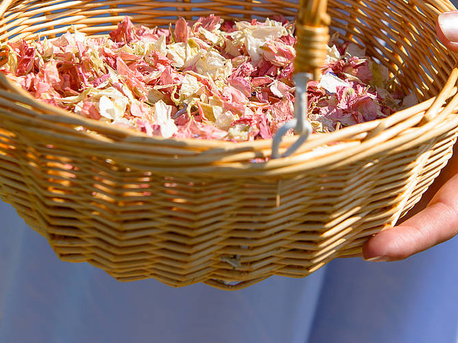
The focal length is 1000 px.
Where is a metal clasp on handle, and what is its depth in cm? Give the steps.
Location: (297, 119)
Edges: (285, 156), (307, 72)
Apparent size = sqrt((307 - 285)^2 + (156 - 72)^2) = 87 px
Real size: about 3.8 cm
Distance from the camera = focal length * real size / apparent size = 1000 * 3.8 / 87 = 43.7 cm
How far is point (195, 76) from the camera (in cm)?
55.7
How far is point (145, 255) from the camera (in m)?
0.472
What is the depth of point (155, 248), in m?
0.468
